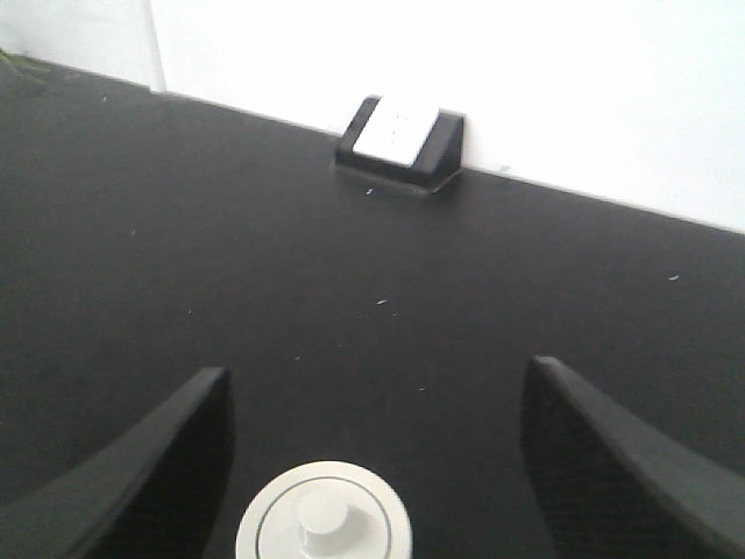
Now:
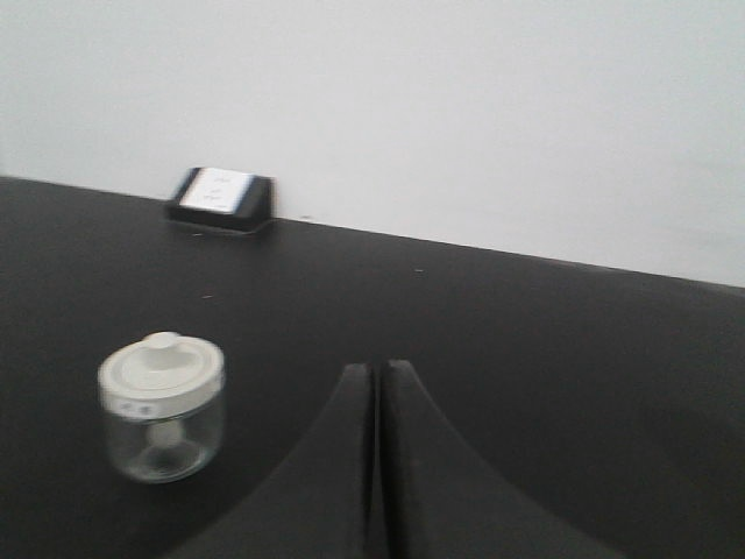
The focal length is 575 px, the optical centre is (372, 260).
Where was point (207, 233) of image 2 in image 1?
[382, 190]
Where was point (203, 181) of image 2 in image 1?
[379, 117]
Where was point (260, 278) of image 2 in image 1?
[448, 274]
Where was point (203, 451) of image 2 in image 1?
out of view
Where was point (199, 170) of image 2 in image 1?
[375, 103]
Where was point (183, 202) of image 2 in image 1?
[357, 147]
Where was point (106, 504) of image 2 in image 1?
out of view
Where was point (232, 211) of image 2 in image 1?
[413, 163]
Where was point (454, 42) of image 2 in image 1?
out of view
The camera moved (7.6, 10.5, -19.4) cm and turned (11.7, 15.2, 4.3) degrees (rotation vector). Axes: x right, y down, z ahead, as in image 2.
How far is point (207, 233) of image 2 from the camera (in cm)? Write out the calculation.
Match in image 1: (382, 190)
Lens distortion: small
Without the rotation = (382, 190) rotated by (-11.7, -15.2, -4.3) degrees = (225, 313)
Shift in y = 313 − 233 = 80 px
Pixels from centre = 313 − 260 = 53 px
Depth = (focal length × move down − pixels from centre × move ahead) ÷ shift = (575 × 10.5 − 53 × (-19.4)) ÷ 80 = (6037.5 − (-1028.2)) ÷ 80 = 7065.7 ÷ 80 = 88.3 cm
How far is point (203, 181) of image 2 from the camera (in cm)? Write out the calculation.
Match in image 1: (379, 117)
Lens distortion: small
Without the rotation = (379, 117) rotated by (-11.7, -15.2, -4.3) degrees = (218, 241)
Shift in y = 241 − 181 = 60 px
Pixels from centre = 241 − 260 = -19 px
Depth = (focal length × move down − pixels from centre × move ahead) ÷ shift = (575 × 10.5 − (-19) × (-19.4)) ÷ 60 = (6037.5 − 368.6) ÷ 60 = 5668.9 ÷ 60 = 94.5 cm
